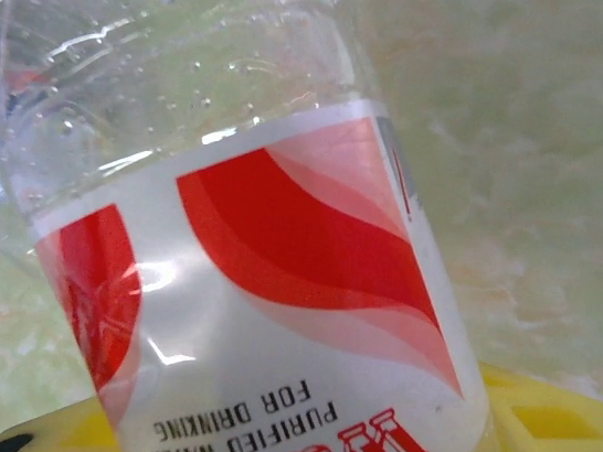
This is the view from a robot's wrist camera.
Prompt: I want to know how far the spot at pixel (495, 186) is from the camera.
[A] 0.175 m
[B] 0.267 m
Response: A

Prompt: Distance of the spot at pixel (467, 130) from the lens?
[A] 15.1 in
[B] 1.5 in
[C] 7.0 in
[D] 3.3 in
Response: C

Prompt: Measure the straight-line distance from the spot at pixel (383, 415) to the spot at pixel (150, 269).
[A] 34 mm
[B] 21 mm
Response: A

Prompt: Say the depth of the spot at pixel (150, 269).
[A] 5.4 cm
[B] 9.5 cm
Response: A

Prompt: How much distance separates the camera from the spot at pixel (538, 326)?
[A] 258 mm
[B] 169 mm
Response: B

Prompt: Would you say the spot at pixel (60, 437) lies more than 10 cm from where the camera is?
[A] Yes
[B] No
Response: B

